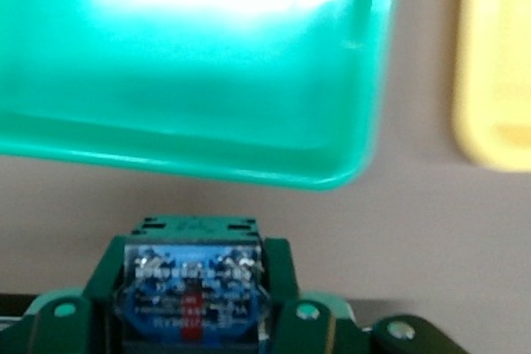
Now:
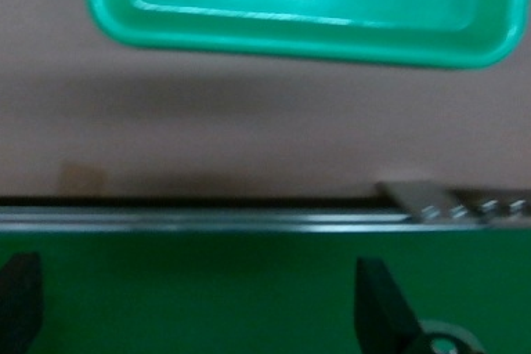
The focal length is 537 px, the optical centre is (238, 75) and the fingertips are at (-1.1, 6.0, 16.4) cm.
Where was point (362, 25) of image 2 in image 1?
[221, 140]
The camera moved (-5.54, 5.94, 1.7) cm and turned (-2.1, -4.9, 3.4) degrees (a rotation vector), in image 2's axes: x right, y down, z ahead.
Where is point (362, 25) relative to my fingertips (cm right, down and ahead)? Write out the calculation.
In image 1: (221, 140)
Lens distortion: small
With the camera's turn undone = (221, 140) rotated by (2.1, 4.9, -3.4) degrees = (270, 120)
Shift in y = 120 - 25 = 95 px
Pixels from centre = 120 - 75 = 45 px
Depth = (focal length · move down - pixels from centre · move ahead) / shift = (537 · 5.94 - 45 · 1.7) / 95 = (3189.78 - 76.5) / 95 = 3113.28 / 95 = 32.8 cm
Right of the camera = (x - centre x) · depth / focal length = (362 - 238) · 32.8 / 537 = 7.6 cm
Down from the camera = (y - centre y) · depth / focal length = (25 - 75) · 32.8 / 537 = -3.1 cm
From the fingertips = (right, down, depth) - fingertips = (7.6, -3.1, 32.8) - (-1.1, 6.0, 16.4) = (8.7, -9.1, 16.4) cm
Between the fingers? no
